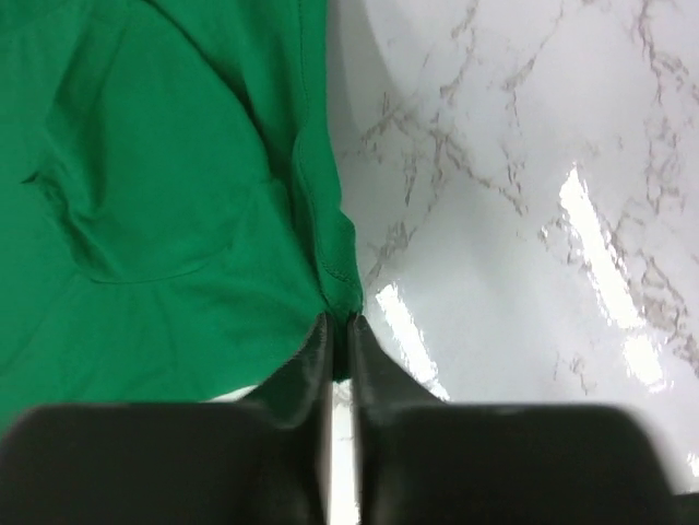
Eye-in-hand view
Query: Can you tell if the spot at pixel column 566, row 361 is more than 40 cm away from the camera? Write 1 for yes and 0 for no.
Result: 0
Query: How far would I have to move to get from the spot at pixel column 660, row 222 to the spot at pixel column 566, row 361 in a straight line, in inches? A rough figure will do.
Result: 3 in.
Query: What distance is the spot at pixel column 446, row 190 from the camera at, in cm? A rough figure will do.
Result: 20 cm.
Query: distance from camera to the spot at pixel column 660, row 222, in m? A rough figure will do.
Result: 0.17 m.
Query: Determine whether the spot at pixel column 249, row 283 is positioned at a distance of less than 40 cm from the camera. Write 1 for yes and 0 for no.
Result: 1
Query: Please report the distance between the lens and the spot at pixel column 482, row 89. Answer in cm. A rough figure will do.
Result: 19 cm.
